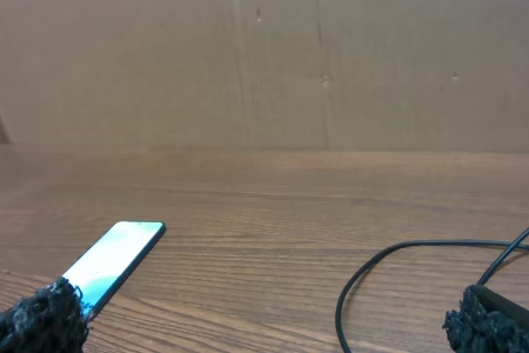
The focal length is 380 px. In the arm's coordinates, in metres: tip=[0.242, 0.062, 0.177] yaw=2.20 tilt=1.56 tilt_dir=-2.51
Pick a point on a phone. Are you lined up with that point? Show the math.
Phone: at (98, 274)
Spot straight below the gripper: below the picture
Error right in the picture ~ -0.218 m
Error up in the picture ~ 0.248 m
Picture right, in the arm's axes = (cos(yaw), sin(yaw)) = (cos(2.20), sin(2.20)) = (-0.589, 0.808)
Picture up, in the arm's axes = (-sin(yaw), cos(yaw)) = (-0.808, -0.589)
Move = error right * picture right + error up * picture up = -0.218 * (-0.589, 0.808) + 0.248 * (-0.808, -0.589) = (-0.072, -0.322) m
Target = tip + move = (0.242, 0.062) + (-0.072, -0.322) = (0.170, -0.260) m
Distance to move = sqrt((-0.072)**2 + (-0.322)**2) = 0.330 m
Lined up (within 0.02 m)? 0.330 >= 0.02, so no
